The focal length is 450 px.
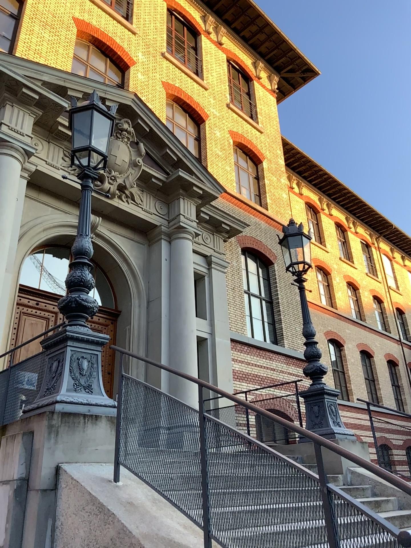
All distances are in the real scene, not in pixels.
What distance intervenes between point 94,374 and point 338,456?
2710mm

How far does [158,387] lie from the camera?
11.0 ft

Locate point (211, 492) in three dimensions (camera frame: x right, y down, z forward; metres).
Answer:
(0.04, 1.31, 2.66)

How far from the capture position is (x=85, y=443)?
3650mm

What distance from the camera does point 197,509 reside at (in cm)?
272

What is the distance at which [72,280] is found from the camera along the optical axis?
4660 millimetres

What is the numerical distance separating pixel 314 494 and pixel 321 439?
26 centimetres

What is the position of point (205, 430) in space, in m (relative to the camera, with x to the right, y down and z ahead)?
(0.01, 1.00, 2.82)

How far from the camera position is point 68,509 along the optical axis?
3166 mm

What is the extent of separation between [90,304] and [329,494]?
313cm

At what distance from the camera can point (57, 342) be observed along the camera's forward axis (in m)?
4.41

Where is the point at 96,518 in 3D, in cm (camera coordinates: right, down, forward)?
(-70, 161, 294)

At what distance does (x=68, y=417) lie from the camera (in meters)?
3.67

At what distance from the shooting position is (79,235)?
4.77 meters

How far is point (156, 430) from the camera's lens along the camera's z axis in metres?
3.22

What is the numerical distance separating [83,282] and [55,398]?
123 centimetres
